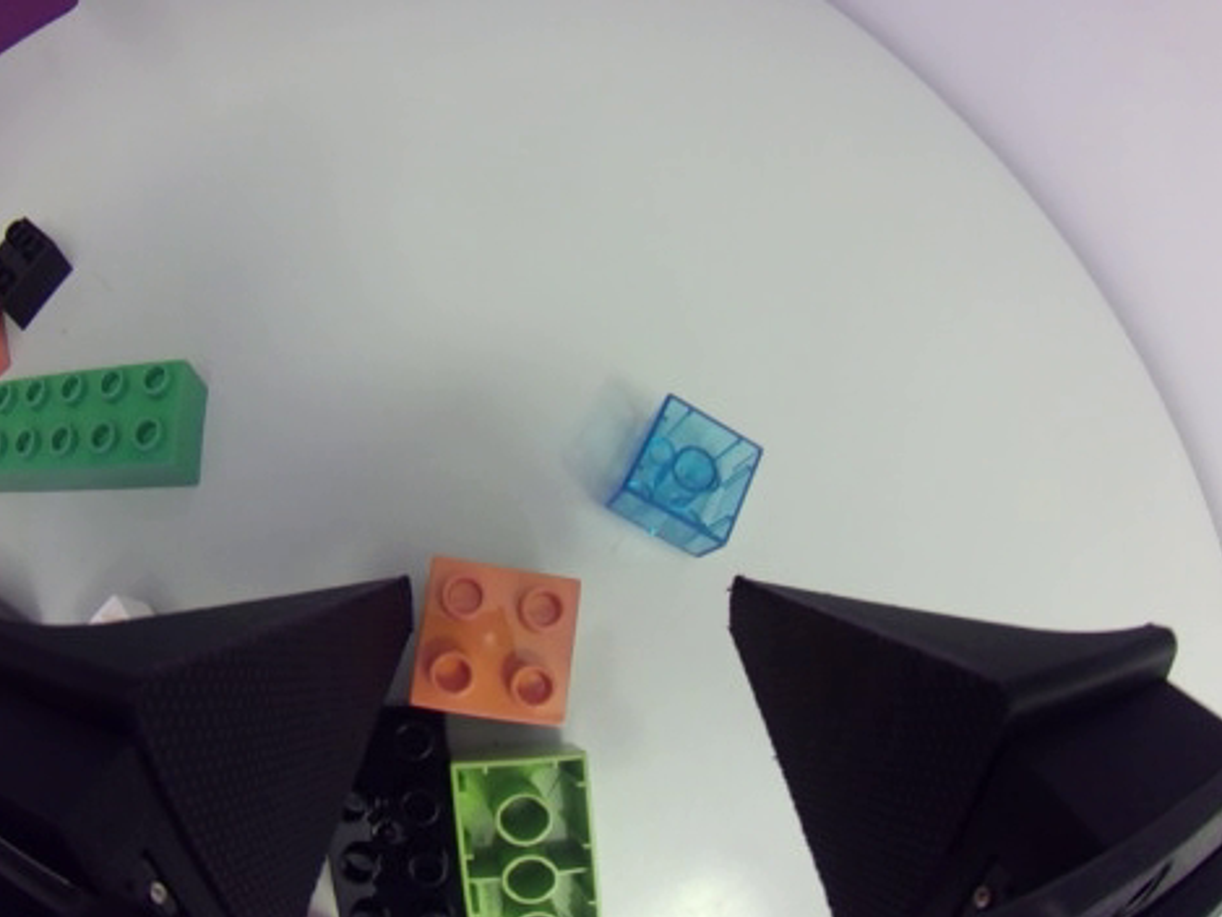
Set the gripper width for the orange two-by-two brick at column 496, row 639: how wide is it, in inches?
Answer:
Just about 1.2in.
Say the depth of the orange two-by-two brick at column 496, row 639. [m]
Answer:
Roughly 0.112m.
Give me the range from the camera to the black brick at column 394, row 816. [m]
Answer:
About 0.109m from the camera.
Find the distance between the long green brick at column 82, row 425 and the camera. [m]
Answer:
It's 0.124m away.
